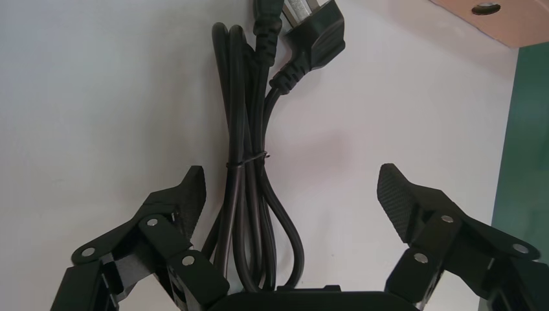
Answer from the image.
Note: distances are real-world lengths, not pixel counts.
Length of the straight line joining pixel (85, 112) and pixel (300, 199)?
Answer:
Roughly 0.135 m in a straight line.
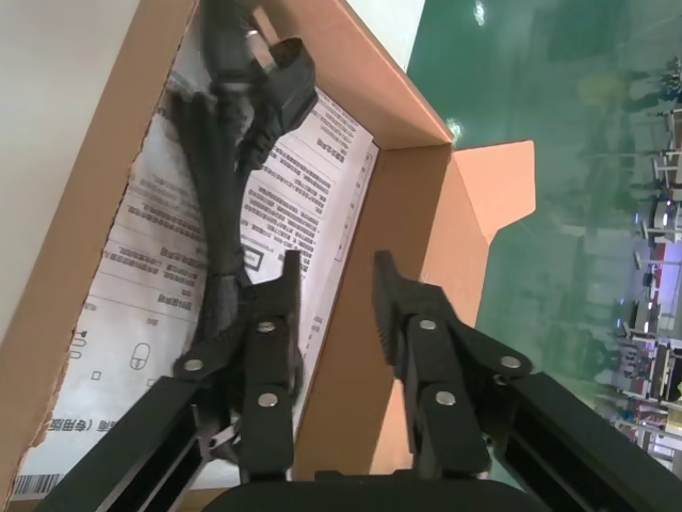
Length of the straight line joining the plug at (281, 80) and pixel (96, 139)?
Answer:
Roughly 0.077 m in a straight line.
